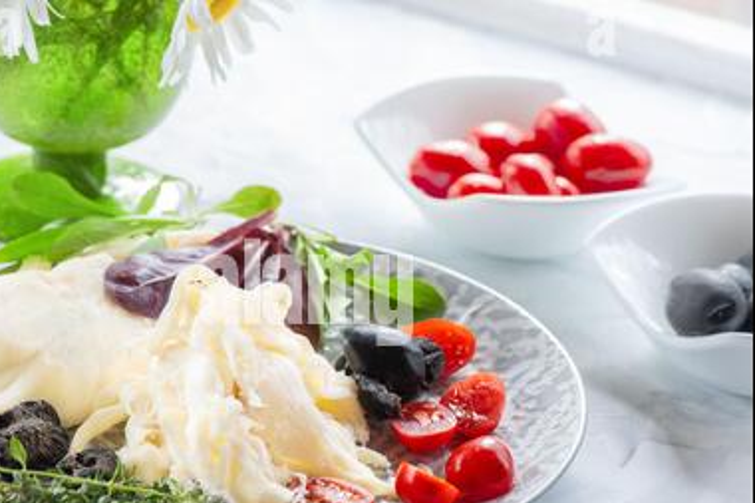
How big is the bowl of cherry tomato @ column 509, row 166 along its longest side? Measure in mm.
Looks like 138 mm.
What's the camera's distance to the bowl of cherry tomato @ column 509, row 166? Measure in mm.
Around 1024 mm.
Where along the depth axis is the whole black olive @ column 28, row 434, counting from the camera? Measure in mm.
I'd say 809 mm.
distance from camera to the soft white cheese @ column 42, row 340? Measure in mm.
I'd estimate 848 mm.
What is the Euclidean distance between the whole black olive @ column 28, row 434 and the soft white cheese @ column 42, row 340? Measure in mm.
That's roughly 50 mm.
